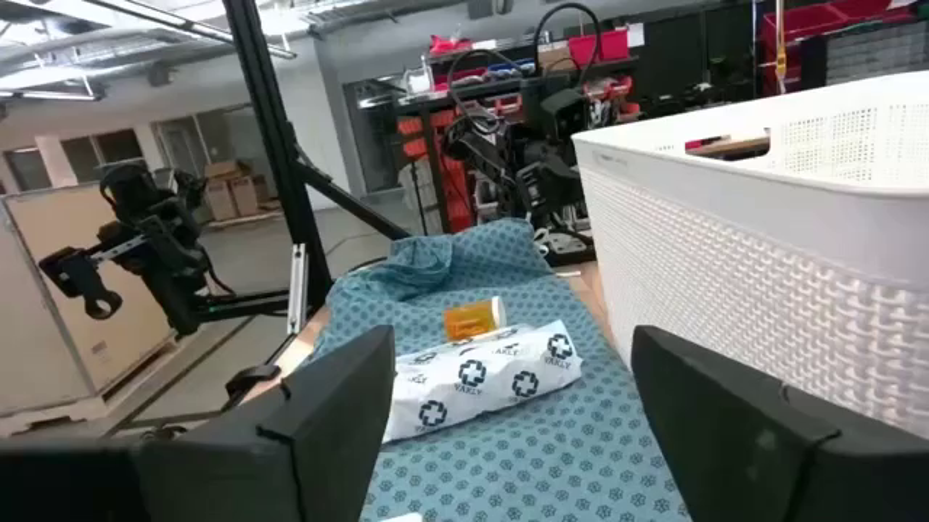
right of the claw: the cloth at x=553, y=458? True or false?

True

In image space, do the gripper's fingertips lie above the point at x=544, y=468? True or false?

True

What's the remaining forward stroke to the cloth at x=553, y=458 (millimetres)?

171

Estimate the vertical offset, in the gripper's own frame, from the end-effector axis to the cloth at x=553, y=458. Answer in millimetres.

down by 194

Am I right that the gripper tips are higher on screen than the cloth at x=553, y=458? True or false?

True

